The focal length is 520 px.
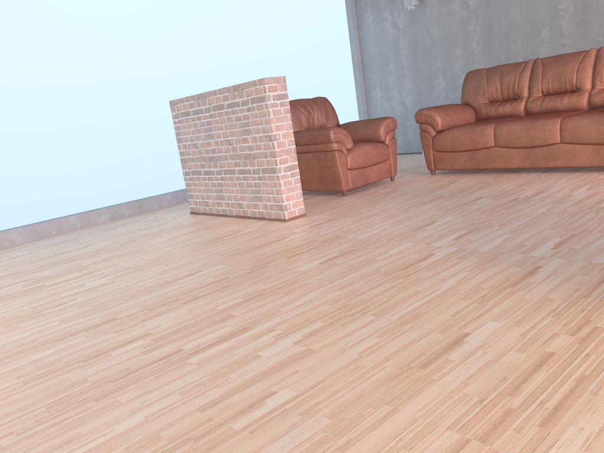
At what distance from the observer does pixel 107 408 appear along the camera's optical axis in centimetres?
156

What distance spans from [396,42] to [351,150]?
3.15m

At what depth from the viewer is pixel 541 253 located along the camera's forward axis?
7.81ft

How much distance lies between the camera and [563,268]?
2153 mm

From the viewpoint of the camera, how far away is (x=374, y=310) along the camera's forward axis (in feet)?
6.58

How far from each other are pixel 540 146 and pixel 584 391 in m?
3.45

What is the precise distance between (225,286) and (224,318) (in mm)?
434

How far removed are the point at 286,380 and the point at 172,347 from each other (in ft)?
1.85

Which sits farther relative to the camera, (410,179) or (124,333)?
(410,179)

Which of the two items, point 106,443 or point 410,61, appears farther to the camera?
point 410,61

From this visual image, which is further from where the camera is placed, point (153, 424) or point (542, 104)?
point (542, 104)

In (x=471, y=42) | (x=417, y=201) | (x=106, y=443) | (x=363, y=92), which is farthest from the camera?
(x=363, y=92)

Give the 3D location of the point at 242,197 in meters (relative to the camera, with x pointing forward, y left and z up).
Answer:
(4.28, 0.49, 0.23)

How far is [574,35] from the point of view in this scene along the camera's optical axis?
5.50 metres

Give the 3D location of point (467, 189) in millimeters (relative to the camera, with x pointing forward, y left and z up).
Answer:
(4181, -1322, 299)

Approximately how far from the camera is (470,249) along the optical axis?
2.60m

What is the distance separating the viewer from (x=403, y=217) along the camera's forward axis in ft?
11.5

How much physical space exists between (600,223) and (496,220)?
548mm

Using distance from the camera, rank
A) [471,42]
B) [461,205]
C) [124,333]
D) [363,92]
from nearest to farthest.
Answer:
[124,333]
[461,205]
[471,42]
[363,92]

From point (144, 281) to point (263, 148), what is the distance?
1485 millimetres

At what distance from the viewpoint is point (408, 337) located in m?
1.74

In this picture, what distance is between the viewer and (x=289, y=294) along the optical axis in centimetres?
233

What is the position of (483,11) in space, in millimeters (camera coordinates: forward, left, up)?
(6138, -2128, 2523)
